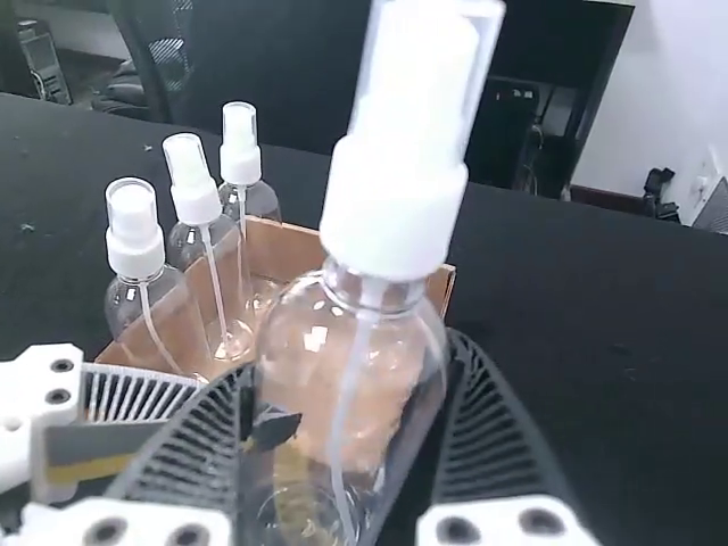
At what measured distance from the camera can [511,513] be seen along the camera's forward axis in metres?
0.08

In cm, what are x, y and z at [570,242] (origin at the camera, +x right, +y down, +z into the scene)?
(16.0, -1.9, 39.0)

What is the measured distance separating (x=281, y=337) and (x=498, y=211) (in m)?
0.34

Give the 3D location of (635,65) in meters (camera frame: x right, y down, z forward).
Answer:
(0.712, -0.519, 1.330)

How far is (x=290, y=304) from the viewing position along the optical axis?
11.6 centimetres

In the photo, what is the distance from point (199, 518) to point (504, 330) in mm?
281

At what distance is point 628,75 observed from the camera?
1.35 m

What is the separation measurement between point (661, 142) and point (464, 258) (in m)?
1.17

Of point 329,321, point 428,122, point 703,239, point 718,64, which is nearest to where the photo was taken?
point 428,122

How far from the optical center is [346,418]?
114mm

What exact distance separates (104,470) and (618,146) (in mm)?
1565

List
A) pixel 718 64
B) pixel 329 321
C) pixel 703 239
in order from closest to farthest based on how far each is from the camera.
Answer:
1. pixel 329 321
2. pixel 703 239
3. pixel 718 64

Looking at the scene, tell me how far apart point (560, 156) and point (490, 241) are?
1.20 m

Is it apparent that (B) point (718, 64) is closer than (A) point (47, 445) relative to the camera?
No

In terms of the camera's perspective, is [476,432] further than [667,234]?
No

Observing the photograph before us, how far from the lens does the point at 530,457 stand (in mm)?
89

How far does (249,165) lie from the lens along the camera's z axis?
28.6cm

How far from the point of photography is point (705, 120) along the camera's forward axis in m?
1.12

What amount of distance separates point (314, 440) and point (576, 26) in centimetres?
146.7

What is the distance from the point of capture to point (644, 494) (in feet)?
0.84

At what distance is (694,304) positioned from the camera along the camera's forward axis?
347mm

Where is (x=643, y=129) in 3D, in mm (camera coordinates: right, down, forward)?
(740, -360, 1345)

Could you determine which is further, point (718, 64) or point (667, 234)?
point (718, 64)
